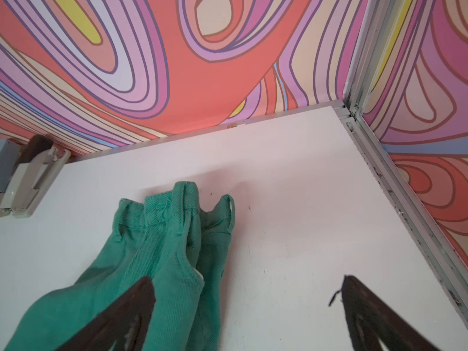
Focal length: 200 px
From fingertips to the waistband at <158, 215>, what's the distance?
Answer:
From the end effector fingertips to the waistband at <158, 215> it is 19.5 cm.
Can you tell me the distance from the gripper's fingers to the aluminium rail at <405, 196>?
Answer:
The aluminium rail at <405, 196> is located 33.9 cm from the end effector's fingertips.
